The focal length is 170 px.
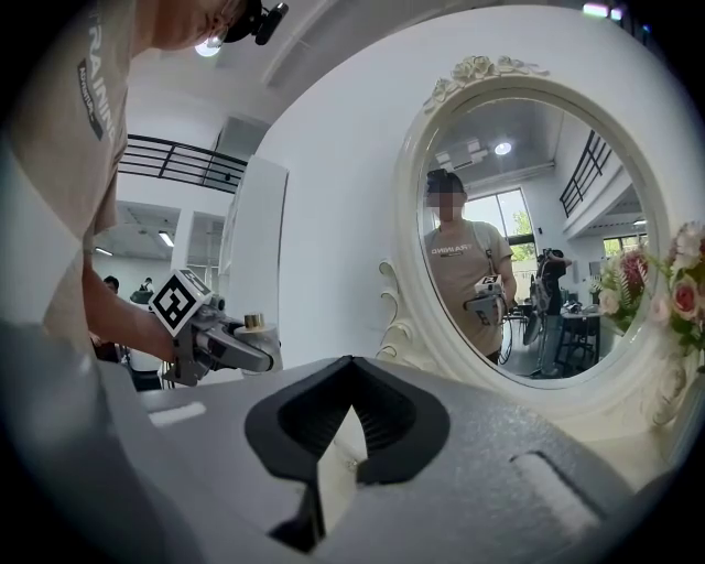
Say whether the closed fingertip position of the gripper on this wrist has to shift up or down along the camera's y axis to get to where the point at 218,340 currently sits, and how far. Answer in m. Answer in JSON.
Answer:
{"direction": "down", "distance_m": 0.025}

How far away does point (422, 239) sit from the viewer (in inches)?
11.74

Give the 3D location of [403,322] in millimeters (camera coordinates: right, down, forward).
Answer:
(95, 82, 301)

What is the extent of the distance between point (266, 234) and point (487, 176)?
0.93 metres

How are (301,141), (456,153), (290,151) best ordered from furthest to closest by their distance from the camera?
1. (290,151)
2. (301,141)
3. (456,153)

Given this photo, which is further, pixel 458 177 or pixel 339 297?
pixel 339 297

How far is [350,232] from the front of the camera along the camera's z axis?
0.49 meters

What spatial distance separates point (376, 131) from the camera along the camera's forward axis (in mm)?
422

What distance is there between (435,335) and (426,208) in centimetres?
23.9

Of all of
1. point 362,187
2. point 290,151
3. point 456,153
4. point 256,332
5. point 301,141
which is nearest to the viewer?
point 256,332

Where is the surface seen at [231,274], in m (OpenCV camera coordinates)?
(-0.572, -0.018, 0.688)

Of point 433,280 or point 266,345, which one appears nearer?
point 266,345

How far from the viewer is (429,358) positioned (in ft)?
0.87

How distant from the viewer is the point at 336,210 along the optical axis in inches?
21.29

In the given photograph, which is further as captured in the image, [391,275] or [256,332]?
[391,275]

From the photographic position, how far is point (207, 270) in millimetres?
3715

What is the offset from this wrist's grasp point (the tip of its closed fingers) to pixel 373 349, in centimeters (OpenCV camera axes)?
(6.1, 13.0, 30.2)

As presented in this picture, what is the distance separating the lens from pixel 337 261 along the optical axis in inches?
20.54

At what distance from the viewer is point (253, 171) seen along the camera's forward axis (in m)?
0.77

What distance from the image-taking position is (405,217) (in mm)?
298

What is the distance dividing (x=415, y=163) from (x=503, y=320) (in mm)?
334

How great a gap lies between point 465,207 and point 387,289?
220 millimetres

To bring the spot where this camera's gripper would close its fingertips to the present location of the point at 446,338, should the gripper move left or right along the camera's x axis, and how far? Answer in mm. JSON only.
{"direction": "right", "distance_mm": 155}

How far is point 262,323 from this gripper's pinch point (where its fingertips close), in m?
0.18

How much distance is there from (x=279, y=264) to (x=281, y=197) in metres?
0.41

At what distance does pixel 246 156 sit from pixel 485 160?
14.530 ft

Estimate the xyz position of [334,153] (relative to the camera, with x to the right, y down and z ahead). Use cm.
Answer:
(-7.5, -50.3, 57.7)
